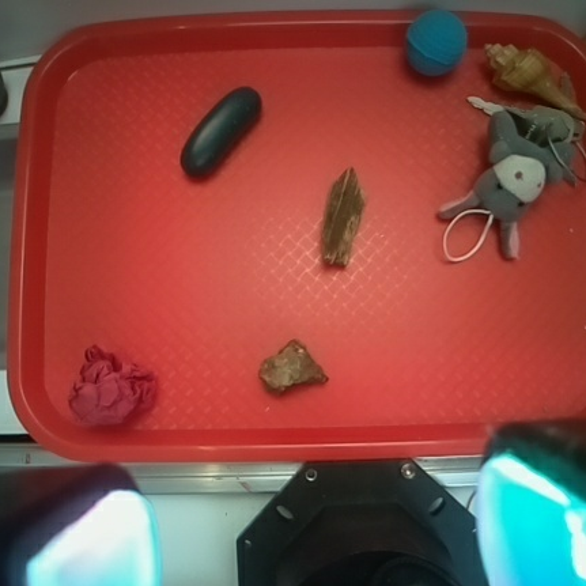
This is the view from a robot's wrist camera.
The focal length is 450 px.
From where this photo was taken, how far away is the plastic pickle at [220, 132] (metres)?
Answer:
Approx. 0.287 metres.
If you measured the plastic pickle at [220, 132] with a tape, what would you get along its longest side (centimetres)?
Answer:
Approx. 7.3 centimetres.
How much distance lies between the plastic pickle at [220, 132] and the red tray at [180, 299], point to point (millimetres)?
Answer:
Approx. 112 millimetres.
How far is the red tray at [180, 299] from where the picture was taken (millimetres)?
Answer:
Approx. 295 millimetres.
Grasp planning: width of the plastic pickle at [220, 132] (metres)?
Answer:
Approx. 0.026 metres.
